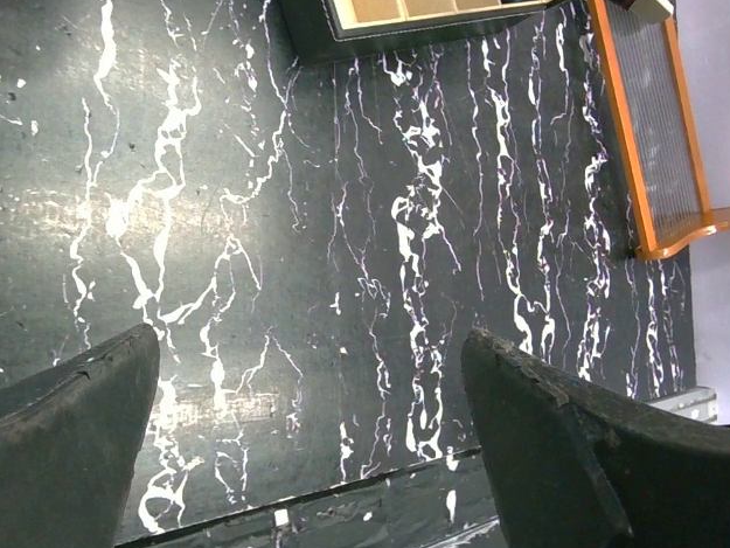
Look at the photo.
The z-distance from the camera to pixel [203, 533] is 30.2cm.
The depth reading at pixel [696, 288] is 74.9cm.
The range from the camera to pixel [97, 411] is 10.2cm.
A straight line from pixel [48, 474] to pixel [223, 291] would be 23.8cm long.
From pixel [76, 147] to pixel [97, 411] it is 21.8cm.
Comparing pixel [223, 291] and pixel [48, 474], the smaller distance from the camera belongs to pixel [48, 474].
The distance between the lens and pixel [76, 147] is 26.6cm.
